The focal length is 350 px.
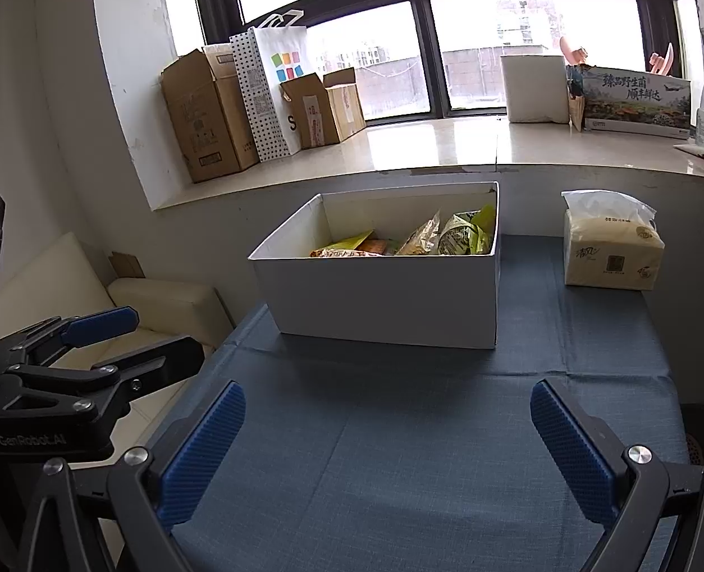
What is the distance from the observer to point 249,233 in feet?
2.517

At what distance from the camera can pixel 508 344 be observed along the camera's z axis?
0.351 m

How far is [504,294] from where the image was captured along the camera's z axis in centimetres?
42.0

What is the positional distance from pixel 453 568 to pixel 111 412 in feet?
0.796

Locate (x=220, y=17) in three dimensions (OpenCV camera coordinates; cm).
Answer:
(-53.2, -100.9, 94.8)

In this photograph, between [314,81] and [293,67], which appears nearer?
[314,81]

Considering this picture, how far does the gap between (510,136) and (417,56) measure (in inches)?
19.69

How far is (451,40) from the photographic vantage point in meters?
0.818

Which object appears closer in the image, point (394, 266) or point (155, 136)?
point (394, 266)

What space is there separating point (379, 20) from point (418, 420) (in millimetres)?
1113

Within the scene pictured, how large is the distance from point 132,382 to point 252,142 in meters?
0.945

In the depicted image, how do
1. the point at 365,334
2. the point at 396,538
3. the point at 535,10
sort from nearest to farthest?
the point at 396,538
the point at 365,334
the point at 535,10

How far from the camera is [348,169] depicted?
0.621m

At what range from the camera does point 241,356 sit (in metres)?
0.452

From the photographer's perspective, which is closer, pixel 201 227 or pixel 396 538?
pixel 396 538

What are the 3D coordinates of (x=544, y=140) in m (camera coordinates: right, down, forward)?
(0.370, -0.288, 0.556)

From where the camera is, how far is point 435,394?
1.075 ft

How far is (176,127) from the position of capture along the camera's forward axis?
89.4 centimetres

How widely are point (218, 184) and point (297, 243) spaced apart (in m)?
0.497

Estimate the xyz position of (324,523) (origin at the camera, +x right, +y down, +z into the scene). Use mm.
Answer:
(-28, 199, 240)

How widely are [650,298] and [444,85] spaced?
32.54 inches

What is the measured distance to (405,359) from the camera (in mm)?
378

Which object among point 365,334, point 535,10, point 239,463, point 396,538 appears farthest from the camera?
point 535,10
